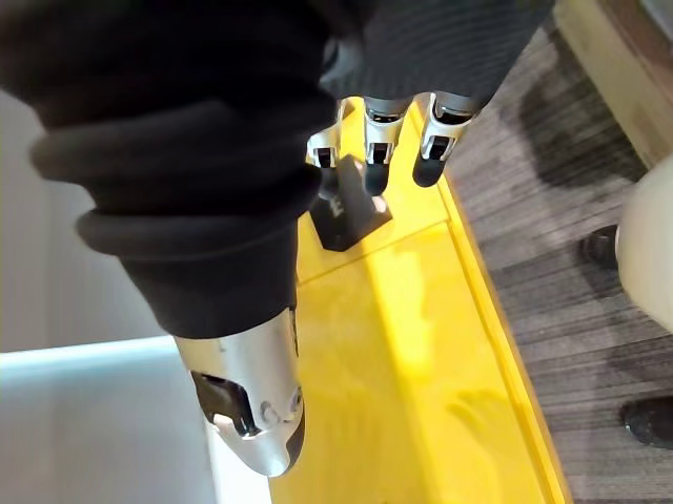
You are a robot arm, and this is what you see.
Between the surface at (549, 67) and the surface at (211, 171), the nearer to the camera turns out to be the surface at (211, 171).
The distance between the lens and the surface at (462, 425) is 38.7cm.
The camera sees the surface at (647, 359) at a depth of 45.0cm.
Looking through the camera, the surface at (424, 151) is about 16.2cm away.
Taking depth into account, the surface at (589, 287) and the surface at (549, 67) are 37.9cm apart.
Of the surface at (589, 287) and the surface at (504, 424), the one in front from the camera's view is the surface at (504, 424).
